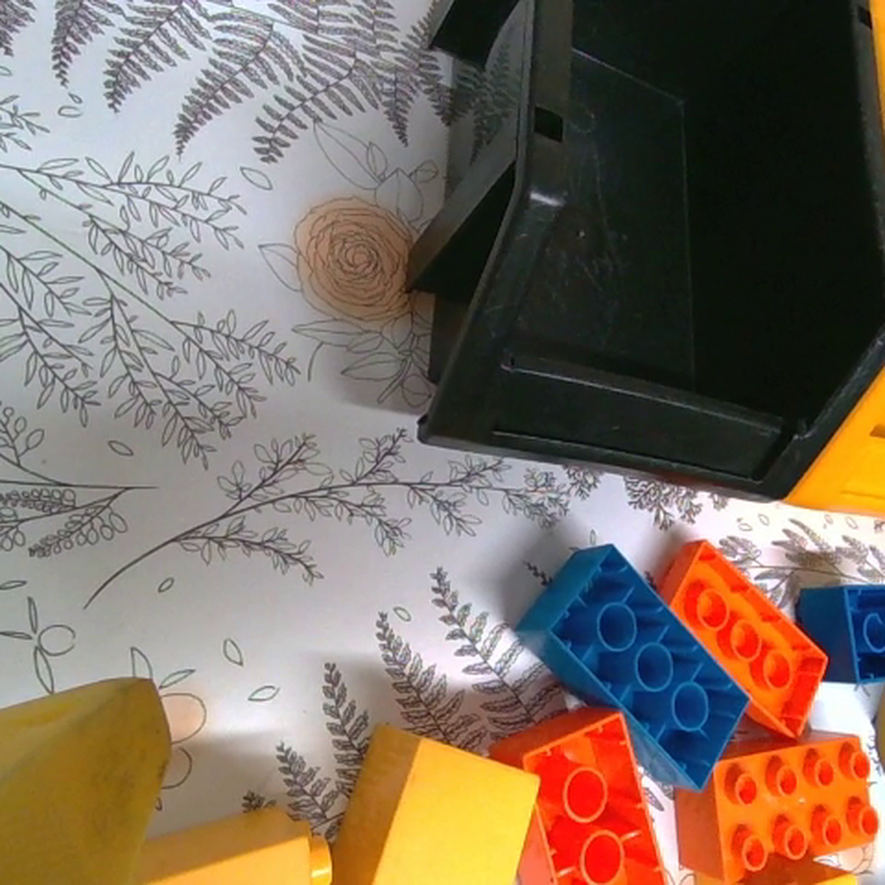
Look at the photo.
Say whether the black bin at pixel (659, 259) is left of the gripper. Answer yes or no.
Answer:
no
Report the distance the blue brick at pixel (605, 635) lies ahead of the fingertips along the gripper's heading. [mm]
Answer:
87 millimetres
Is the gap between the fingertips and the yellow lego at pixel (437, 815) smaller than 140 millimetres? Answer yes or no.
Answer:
yes
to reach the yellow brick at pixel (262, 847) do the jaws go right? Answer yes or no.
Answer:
no
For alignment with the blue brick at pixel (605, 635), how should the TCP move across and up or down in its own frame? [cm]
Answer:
right by 2.5 centimetres; down by 6.3 centimetres
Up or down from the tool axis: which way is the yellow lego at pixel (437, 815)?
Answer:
down
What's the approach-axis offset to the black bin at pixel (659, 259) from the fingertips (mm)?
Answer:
197 millimetres
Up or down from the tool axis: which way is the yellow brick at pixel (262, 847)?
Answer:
down
